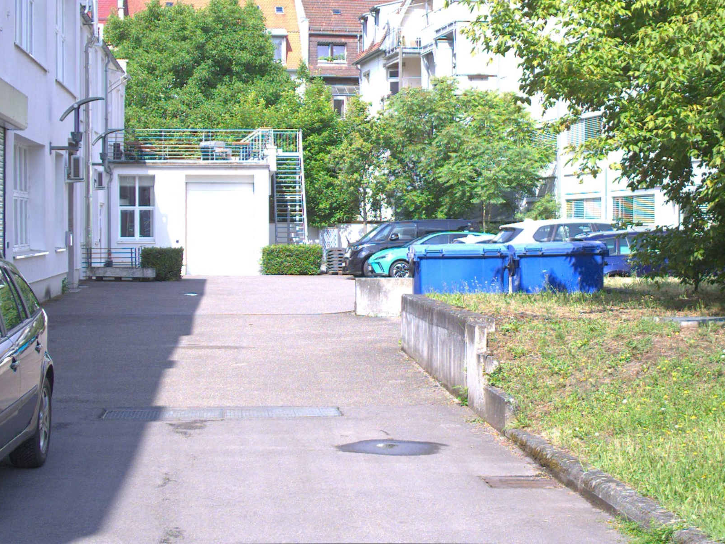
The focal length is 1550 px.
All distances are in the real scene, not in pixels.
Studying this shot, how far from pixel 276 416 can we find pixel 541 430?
113 inches

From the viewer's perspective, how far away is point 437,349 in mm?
17257

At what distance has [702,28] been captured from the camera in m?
14.6

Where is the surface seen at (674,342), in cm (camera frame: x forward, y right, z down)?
(1359, 273, 62)

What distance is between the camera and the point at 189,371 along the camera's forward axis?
17.7 meters

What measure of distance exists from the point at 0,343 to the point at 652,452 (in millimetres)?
4370

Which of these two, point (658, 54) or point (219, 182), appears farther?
point (219, 182)

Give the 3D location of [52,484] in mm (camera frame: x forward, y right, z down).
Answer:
(9920, -1984, 1351)

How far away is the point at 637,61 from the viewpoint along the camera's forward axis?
49.1 ft

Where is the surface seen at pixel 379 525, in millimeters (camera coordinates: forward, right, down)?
(8800, 96, 1426)

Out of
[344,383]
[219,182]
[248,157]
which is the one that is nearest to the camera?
[344,383]

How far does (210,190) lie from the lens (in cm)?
5644

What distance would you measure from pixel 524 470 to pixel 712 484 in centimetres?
217

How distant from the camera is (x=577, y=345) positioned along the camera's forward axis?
1404cm

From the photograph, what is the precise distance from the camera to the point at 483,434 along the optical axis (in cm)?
1290

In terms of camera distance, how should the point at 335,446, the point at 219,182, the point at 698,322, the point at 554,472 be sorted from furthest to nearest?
the point at 219,182, the point at 698,322, the point at 335,446, the point at 554,472

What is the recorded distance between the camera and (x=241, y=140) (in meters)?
67.6

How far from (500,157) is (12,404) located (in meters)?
52.8

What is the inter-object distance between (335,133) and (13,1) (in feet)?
139

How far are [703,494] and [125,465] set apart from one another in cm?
419

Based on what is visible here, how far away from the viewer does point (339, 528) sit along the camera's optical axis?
8.72 m

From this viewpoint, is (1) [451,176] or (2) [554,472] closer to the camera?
(2) [554,472]
